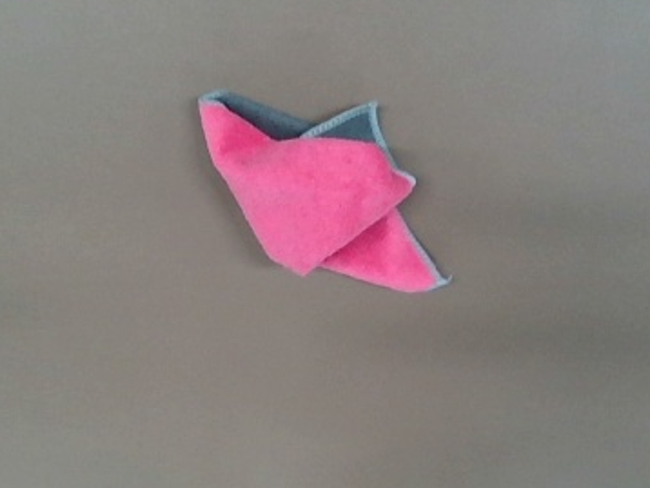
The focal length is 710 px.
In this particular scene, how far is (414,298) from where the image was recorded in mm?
581

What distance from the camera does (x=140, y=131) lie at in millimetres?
532

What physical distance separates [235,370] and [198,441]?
0.254 ft

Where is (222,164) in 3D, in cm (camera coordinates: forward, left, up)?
(52.7, 7.7, 5.9)

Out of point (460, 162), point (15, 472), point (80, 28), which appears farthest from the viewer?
point (15, 472)

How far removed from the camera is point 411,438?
617 millimetres

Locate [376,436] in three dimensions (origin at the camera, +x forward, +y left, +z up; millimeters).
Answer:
(615, -46, -171)

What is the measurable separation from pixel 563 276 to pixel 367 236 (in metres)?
0.167

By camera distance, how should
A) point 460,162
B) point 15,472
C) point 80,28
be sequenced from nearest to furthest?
point 80,28 < point 460,162 < point 15,472

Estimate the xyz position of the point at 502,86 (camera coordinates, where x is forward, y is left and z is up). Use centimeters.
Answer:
(53.7, -13.1, 11.6)

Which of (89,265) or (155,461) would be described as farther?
(155,461)

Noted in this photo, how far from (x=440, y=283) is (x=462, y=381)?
9.4 cm

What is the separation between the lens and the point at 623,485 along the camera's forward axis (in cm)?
64.1

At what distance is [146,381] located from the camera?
0.589 m

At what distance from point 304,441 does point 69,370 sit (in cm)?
21.2

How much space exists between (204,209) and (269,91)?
104 millimetres

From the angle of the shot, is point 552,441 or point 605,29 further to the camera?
point 552,441

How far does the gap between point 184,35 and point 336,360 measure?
284mm

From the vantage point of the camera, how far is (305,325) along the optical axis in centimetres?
58.3

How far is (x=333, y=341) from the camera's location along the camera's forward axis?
588mm

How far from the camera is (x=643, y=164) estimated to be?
0.558 m

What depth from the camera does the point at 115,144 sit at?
53.3cm
